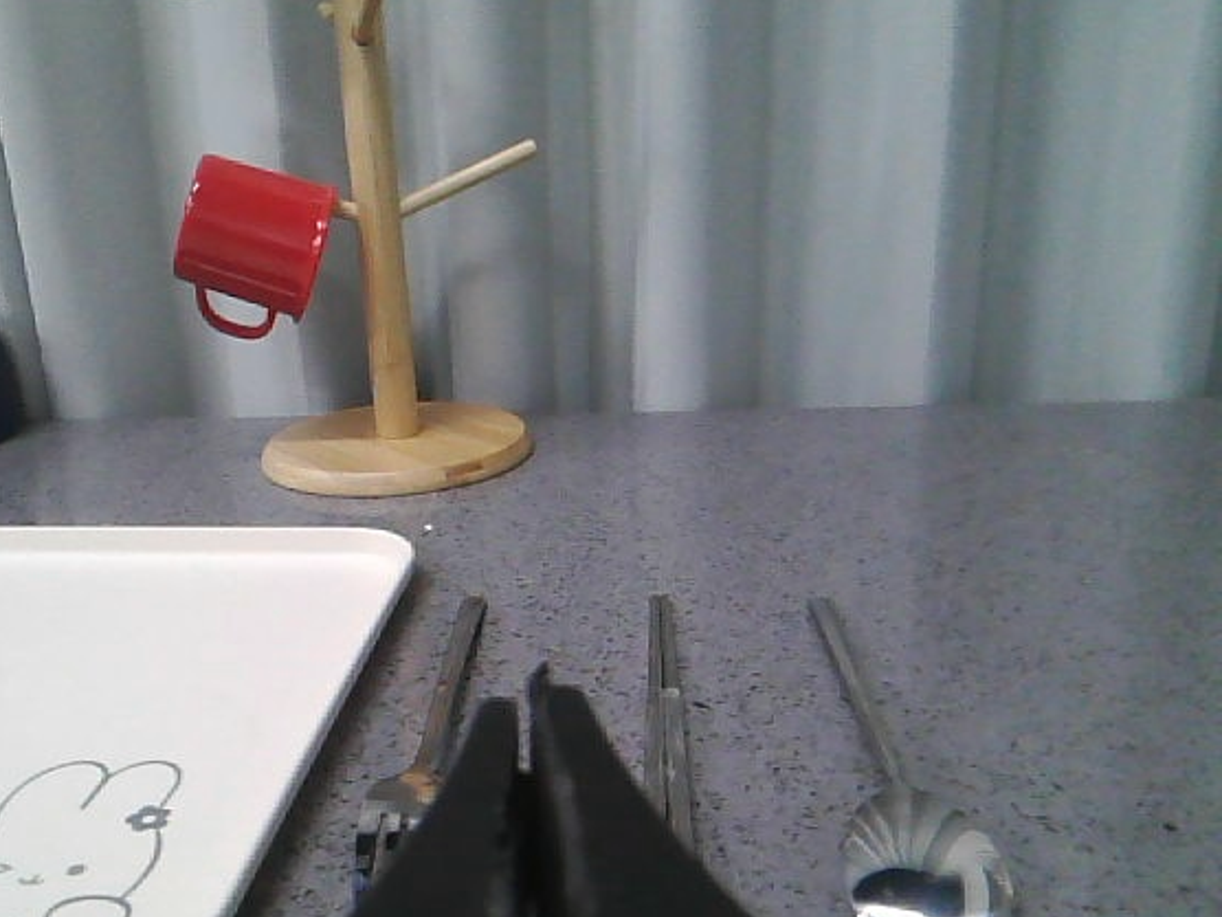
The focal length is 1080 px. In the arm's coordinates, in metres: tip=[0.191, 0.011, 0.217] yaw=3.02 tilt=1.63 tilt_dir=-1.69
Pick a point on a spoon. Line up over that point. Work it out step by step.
Spoon: pixel (930, 889)
Spot straight below the gripper: below the image
Offset right in the image ≈ 0.084 m
Offset up in the image ≈ 0.107 m
Image right, in the arm's axes = (cos(yaw), sin(yaw)) = (cos(3.02), sin(3.02)) = (-0.993, 0.121)
Image up, in the arm's axes = (-sin(yaw), cos(yaw)) = (-0.121, -0.993)
Move = offset right · image right + offset up · image up = 0.084 · (-0.993, 0.121) + 0.107 · (-0.121, -0.993) = (-0.096, -0.096) m
Goal = tip + move = (0.191, 0.011) + (-0.096, -0.096) = (0.095, -0.085) m
Distance to move = √((-0.096)² + (-0.096)²) = 0.136 m
Lined up before the move (within 0.02 m)? 0.136 ≥ 0.02, so no
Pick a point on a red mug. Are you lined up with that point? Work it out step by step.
Red mug: pixel (251, 234)
Spot straight below the gripper: below the image
Offset right in the image ≈ -0.130 m
Offset up in the image ≈ 0.427 m
Image right, in the arm's axes = (cos(yaw), sin(yaw)) = (cos(3.02), sin(3.02)) = (-0.993, 0.121)
Image up, in the arm's axes = (-sin(yaw), cos(yaw)) = (-0.121, -0.993)
Move = offset right · image right + offset up · image up = -0.130 · (-0.993, 0.121) + 0.427 · (-0.121, -0.993) = (0.077, -0.440) m
Goal = tip + move = (0.191, 0.011) + (0.077, -0.440) = (0.268, -0.429) m
Distance to move = √(0.077² + (-0.440)²) = 0.447 m
Lined up (within 0.02 m)? 0.447 ≥ 0.02, so no
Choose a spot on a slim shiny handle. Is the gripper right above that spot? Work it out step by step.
Slim shiny handle: pixel (823, 612)
Spot straight below the gripper: below the image
Offset right in the image ≈ 0.101 m
Offset up in the image ≈ 0.262 m
Image right, in the arm's axes = (cos(yaw), sin(yaw)) = (cos(3.02), sin(3.02)) = (-0.993, 0.121)
Image up, in the arm's axes = (-sin(yaw), cos(yaw)) = (-0.121, -0.993)
Move = offset right · image right + offset up · image up = 0.101 · (-0.993, 0.121) + 0.262 · (-0.121, -0.993) = (-0.132, -0.248) m
Goal = tip + move = (0.191, 0.011) + (-0.132, -0.248) = (0.059, -0.237) m
Distance to move = √((-0.132)² + (-0.248)²) = 0.281 m
Lined up (within 0.02 m)? 0.281 ≥ 0.02, so no
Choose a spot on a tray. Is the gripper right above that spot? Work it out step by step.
Tray: pixel (71, 722)
Spot straight below the gripper: below the image
Offset right in the image ≈ -0.152 m
Offset up in the image ≈ 0.205 m
Image right, in the arm's axes = (cos(yaw), sin(yaw)) = (cos(3.02), sin(3.02)) = (-0.993, 0.121)
Image up, in the arm's axes = (-sin(yaw), cos(yaw)) = (-0.121, -0.993)
Move = offset right · image right + offset up · image up = -0.152 · (-0.993, 0.121) + 0.205 · (-0.121, -0.993) = (0.126, -0.222) m
Goal = tip + move = (0.191, 0.011) + (0.126, -0.222) = (0.317, -0.211) m
Distance to move = √(0.126² + (-0.222)²) = 0.255 m
Lined up (within 0.02 m)? 0.255 ≥ 0.02, so no
